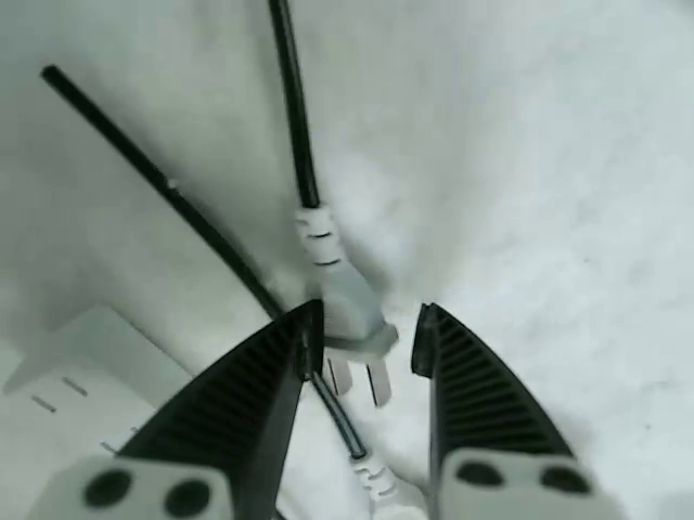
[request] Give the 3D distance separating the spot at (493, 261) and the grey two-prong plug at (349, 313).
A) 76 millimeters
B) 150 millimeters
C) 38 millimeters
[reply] C) 38 millimeters
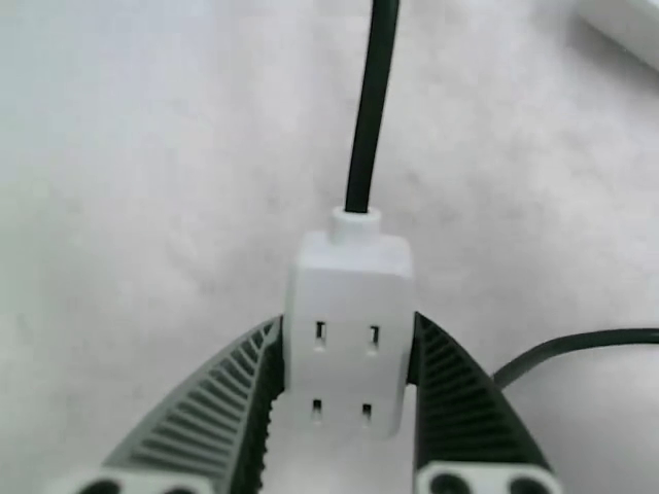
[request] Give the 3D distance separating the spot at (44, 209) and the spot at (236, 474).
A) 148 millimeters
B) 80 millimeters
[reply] A) 148 millimeters
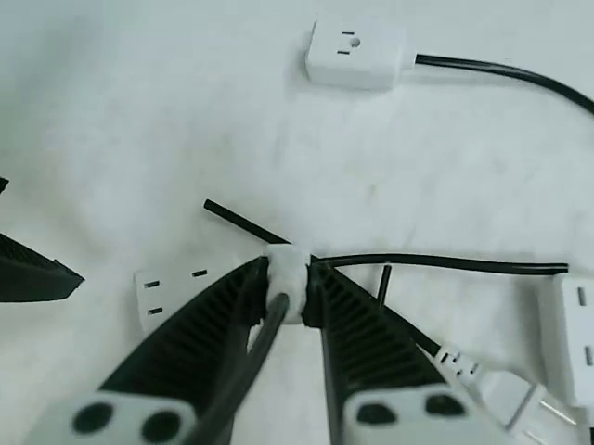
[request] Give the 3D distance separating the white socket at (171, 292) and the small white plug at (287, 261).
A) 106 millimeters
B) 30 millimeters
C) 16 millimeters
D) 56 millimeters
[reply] A) 106 millimeters
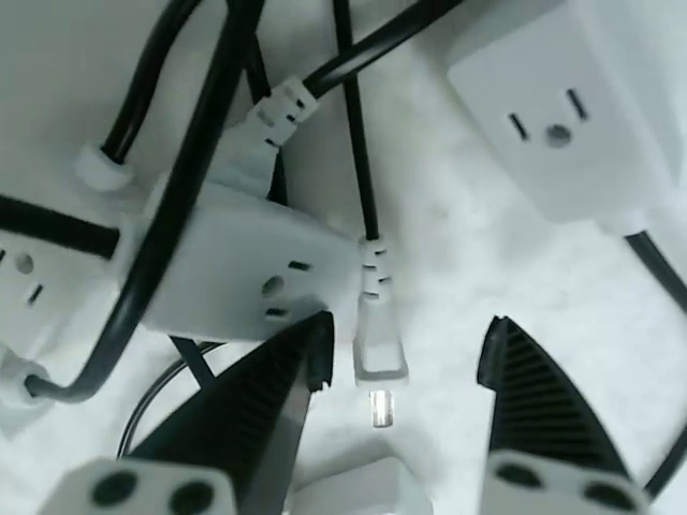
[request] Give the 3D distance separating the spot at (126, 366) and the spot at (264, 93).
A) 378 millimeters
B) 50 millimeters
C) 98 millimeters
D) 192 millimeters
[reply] C) 98 millimeters
